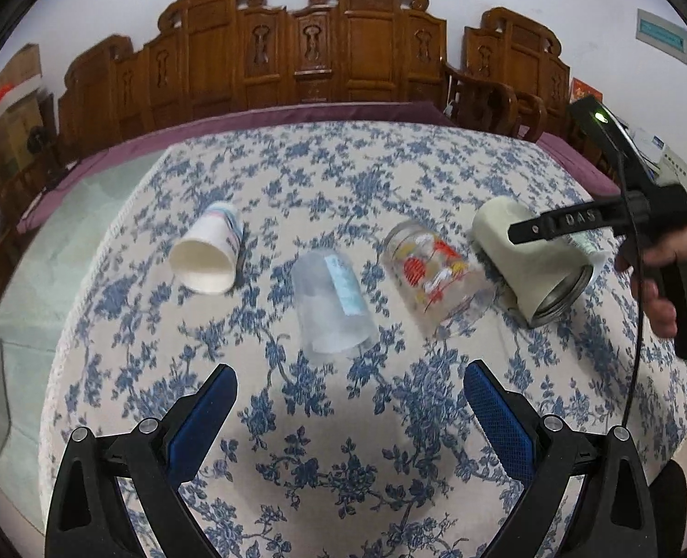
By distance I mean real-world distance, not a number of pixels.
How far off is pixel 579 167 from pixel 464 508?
122.6 centimetres

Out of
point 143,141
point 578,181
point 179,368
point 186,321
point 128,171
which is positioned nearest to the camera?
point 179,368

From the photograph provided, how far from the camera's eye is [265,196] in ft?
1.23

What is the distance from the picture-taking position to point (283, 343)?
0.776ft

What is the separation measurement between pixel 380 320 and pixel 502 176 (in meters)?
0.40

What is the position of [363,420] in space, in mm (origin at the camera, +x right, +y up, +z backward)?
(15, -107, -195)

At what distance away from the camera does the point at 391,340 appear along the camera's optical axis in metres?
0.24

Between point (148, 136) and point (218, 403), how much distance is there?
139.6 cm

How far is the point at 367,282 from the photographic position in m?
0.28

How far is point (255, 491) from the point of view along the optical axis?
0.15 meters

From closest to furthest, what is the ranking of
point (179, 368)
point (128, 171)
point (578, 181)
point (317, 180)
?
1. point (179, 368)
2. point (317, 180)
3. point (128, 171)
4. point (578, 181)

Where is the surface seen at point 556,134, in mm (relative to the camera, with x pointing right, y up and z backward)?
(1183, 824, -1096)

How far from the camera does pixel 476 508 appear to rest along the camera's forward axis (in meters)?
0.14

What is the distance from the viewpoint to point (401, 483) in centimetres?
16.1

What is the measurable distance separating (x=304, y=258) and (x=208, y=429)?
0.17m

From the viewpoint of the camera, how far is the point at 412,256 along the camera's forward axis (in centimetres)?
23.9

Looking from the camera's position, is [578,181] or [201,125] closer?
[578,181]

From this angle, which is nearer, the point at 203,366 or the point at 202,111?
the point at 203,366

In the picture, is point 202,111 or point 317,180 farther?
point 202,111

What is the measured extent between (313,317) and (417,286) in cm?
8.9

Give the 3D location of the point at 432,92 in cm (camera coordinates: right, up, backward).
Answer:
(39.3, 84.3, -103.1)

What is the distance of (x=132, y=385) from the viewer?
19.8 cm

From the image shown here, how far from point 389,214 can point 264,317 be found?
200 mm
